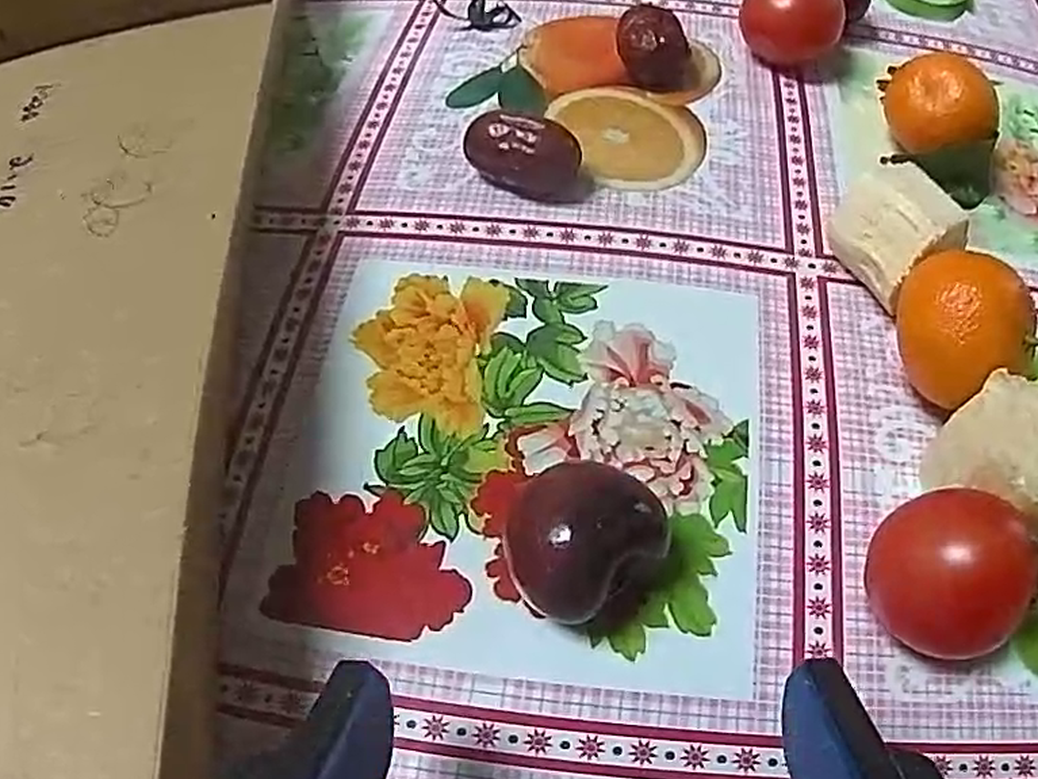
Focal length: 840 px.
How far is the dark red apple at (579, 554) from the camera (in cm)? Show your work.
Real span: about 2.9 cm
Opposite edges: (557, 623), (609, 466)
Span in pixels = sqrt((609 - 557)^2 + (623 - 466)^2) = 165 px
Depth = focal length * real span / span in pixels = 840 * 2.9 / 165 = 14.8 cm
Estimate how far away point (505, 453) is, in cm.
17.3
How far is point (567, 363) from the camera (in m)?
0.18
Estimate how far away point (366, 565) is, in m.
0.16
